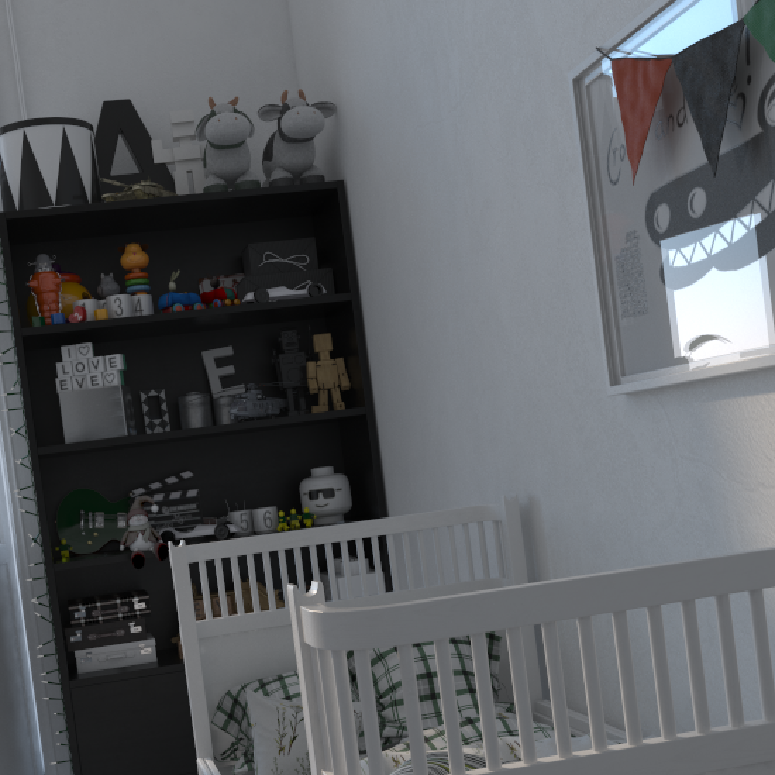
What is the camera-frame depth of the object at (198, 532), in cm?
337.9
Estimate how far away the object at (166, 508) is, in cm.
351.4
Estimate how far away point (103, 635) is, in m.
3.380
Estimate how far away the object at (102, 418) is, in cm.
332.8
